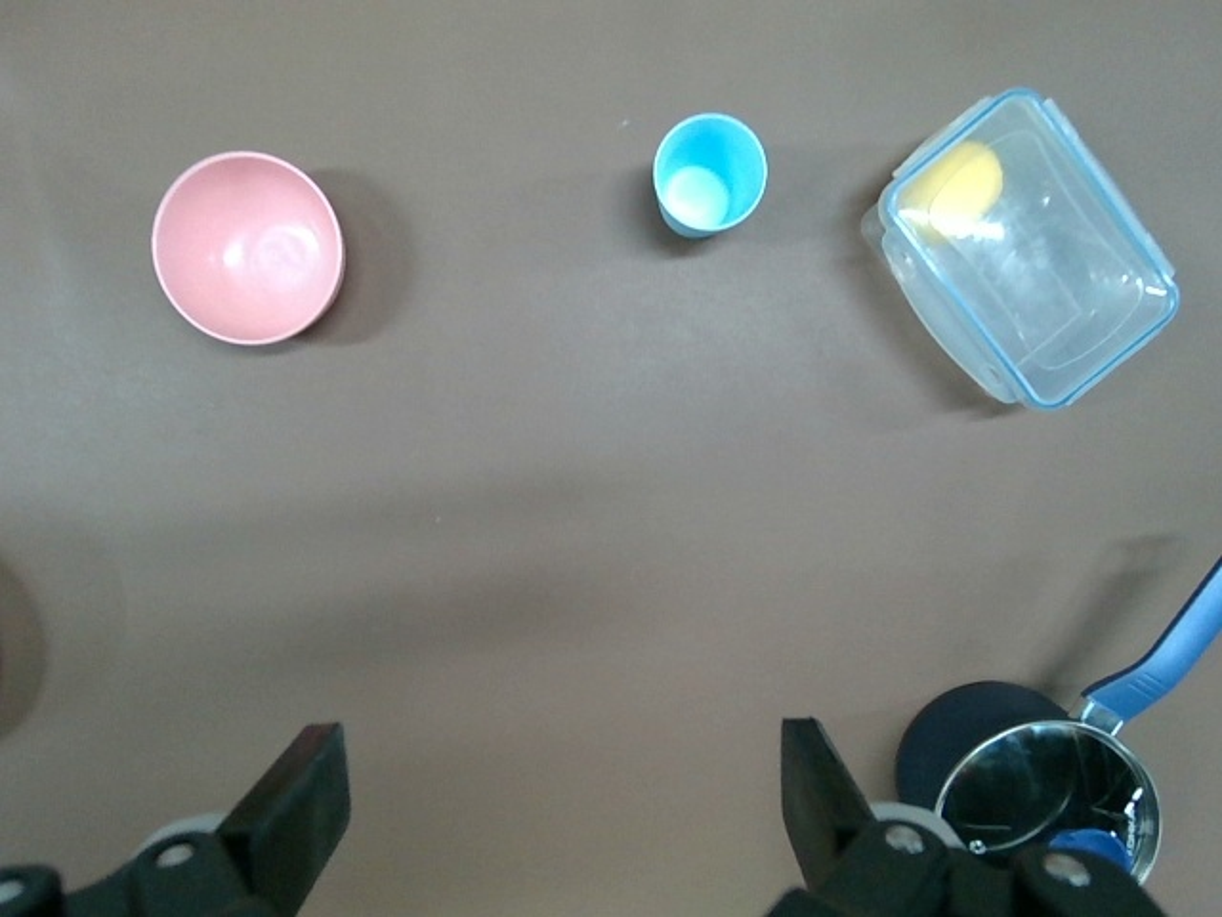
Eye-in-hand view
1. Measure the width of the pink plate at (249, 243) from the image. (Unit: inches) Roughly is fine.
About 5 inches.
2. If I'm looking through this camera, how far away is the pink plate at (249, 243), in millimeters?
About 572 millimeters.
